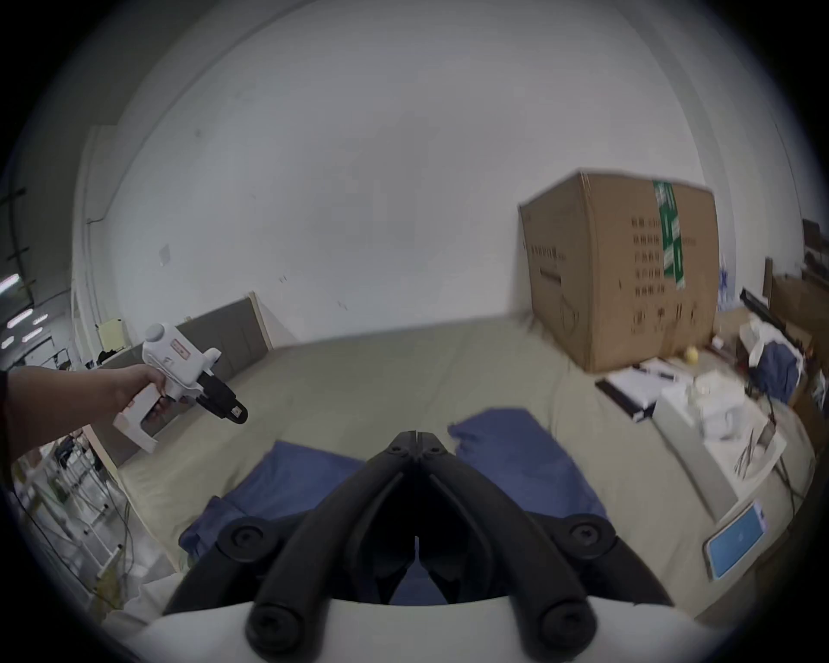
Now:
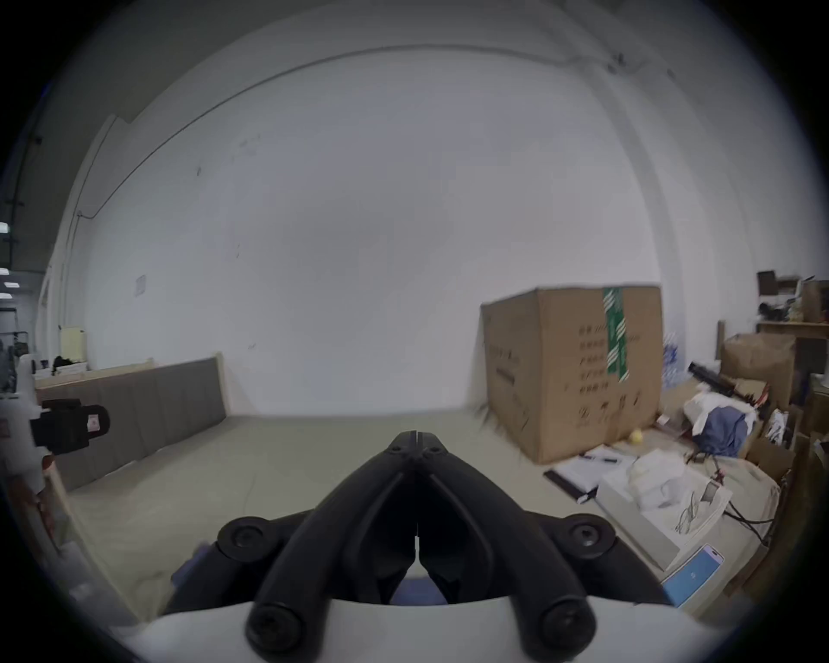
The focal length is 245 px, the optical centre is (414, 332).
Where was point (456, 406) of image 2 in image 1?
[499, 313]
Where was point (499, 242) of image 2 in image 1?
[532, 137]
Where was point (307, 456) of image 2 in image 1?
[345, 374]
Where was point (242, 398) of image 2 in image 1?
[281, 330]
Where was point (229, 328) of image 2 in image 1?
[257, 265]
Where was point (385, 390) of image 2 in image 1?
[423, 301]
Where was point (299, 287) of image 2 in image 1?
[322, 208]
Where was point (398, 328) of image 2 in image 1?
[431, 234]
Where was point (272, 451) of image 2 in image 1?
[310, 376]
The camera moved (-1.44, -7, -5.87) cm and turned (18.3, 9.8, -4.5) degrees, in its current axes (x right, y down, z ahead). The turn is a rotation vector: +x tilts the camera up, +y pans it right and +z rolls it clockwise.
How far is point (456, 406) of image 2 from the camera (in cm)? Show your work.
In image 1: (499, 313)
Lens distortion: small
With the camera's turn undone = (499, 313) rotated by (-18.3, -9.8, 4.5) degrees = (454, 397)
Parallax in y = 397 - 406 = -9 px, too small to triangulate
Depth by eye ≈ 119.7 cm
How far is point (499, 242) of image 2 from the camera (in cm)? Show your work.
In image 1: (532, 137)
Lens distortion: too large to triangulate
Depth by eye ≈ 116.3 cm
